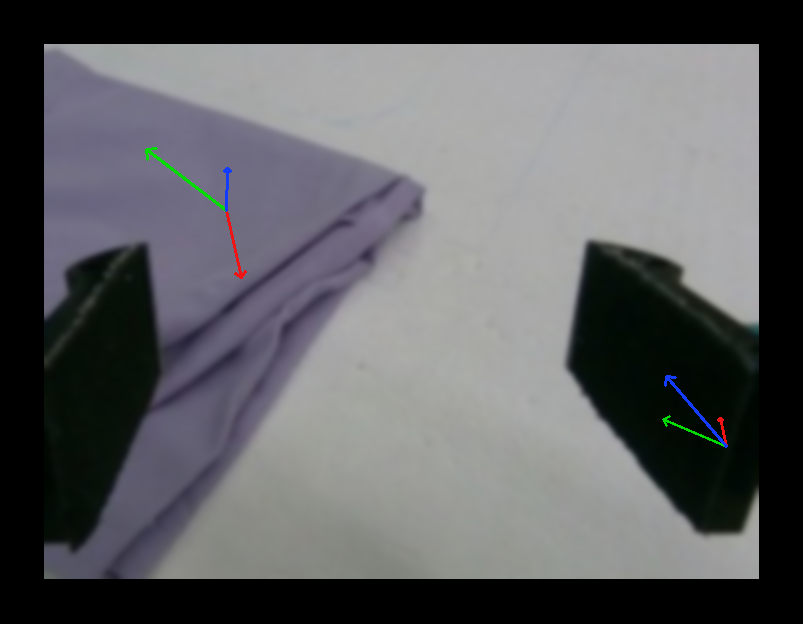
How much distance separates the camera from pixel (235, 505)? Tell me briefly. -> I'd estimate 6.2 inches.
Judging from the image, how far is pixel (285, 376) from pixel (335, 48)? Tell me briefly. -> Looks like 9.0 inches.
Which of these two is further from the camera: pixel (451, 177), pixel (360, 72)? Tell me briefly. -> Pixel (360, 72) is the more distant one.
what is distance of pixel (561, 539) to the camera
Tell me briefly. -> Its depth is about 6.4 inches.
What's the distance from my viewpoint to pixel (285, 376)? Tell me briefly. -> About 7.4 inches.
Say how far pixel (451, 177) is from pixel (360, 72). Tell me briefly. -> Roughly 4.0 inches.
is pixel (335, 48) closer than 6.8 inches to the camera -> No.
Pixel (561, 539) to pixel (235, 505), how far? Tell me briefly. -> It's about 3.4 inches.
